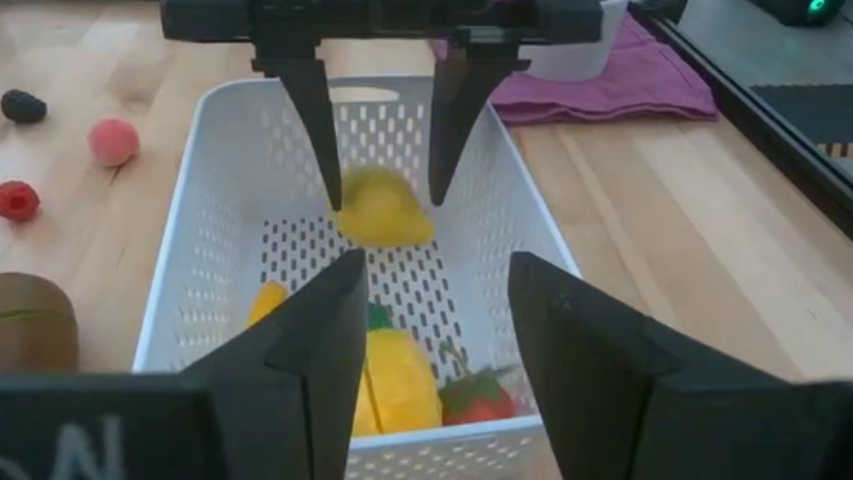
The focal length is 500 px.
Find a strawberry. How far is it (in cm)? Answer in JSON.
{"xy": [476, 402], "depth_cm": 21.1}
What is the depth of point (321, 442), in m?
0.073
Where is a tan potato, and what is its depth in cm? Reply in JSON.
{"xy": [6, 328], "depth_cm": 20.3}
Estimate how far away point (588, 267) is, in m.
0.304
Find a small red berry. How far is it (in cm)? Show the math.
Location: (16, 198)
Endpoints: (7, 217), (24, 183)
Size in pixels = √((24 − 7)² + (217 − 183)²) = 38 px
True size ≈ 2.3 cm
Depth = focal length × true size / size in pixels = 500 × 2.3 / 38 = 30.3 cm
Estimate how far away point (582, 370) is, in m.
0.072
